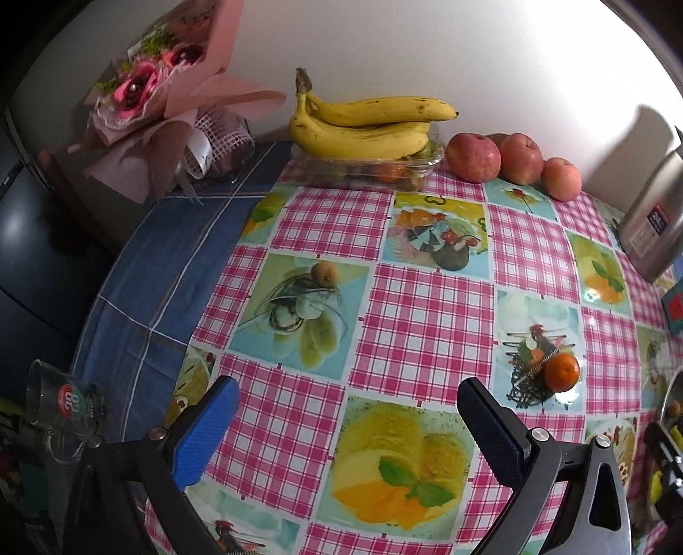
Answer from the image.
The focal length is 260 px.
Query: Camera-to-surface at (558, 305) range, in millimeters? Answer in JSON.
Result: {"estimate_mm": 215}
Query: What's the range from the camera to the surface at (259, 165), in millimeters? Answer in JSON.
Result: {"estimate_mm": 377}
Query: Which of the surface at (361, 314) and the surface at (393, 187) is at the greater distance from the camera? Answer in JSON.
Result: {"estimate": "surface at (393, 187)"}
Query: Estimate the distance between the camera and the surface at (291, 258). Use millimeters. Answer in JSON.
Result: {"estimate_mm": 273}
